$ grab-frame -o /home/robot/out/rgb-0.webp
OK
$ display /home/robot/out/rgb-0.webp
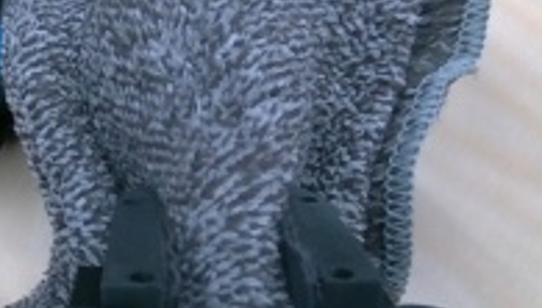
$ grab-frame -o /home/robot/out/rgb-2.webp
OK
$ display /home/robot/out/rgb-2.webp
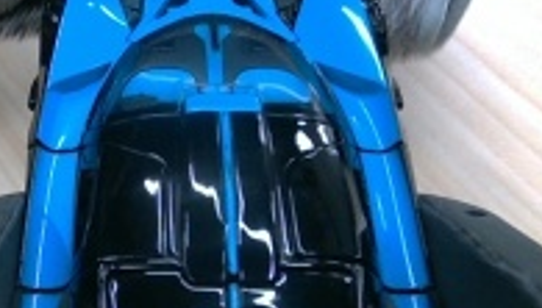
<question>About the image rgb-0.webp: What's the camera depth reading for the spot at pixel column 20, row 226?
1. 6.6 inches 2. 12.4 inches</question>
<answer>1</answer>
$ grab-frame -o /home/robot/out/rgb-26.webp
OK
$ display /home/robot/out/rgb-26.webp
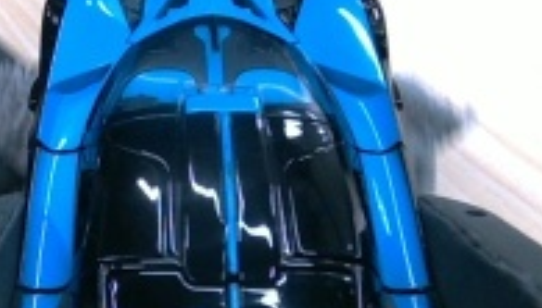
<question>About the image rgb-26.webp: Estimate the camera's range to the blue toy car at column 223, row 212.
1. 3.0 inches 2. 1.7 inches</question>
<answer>1</answer>
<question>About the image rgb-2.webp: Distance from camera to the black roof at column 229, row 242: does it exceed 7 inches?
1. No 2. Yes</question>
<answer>1</answer>
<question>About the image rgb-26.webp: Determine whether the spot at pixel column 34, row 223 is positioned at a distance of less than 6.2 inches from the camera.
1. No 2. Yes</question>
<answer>2</answer>
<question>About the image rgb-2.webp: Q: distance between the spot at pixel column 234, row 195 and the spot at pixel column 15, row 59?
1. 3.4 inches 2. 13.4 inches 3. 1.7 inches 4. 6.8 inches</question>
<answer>4</answer>
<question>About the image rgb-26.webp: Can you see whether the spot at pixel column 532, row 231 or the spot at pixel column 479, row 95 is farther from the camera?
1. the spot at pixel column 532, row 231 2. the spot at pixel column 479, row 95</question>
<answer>2</answer>
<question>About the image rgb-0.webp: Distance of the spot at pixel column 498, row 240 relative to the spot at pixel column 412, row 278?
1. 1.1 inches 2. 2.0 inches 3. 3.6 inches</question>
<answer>1</answer>
